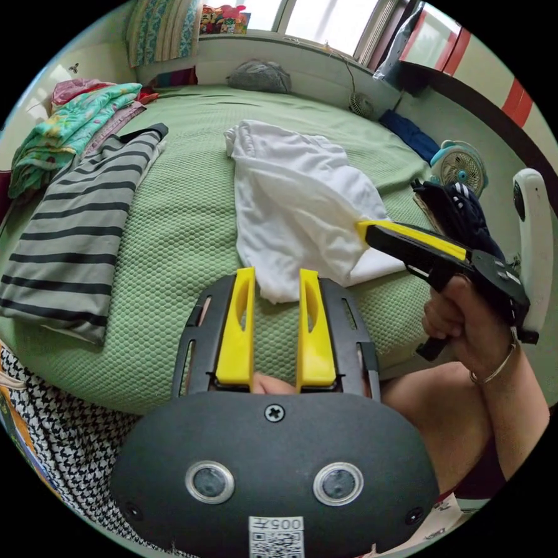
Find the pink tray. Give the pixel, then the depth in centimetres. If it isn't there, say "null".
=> null
What depth would a depth sensor at the camera report for the spot at 272,337, in centimetres? Leave out the unit.
=> 19.9
Locate the green bed cover with one point. If it isn't there, say "null".
=> 188,226
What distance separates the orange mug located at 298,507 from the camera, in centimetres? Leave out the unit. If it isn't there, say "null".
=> null
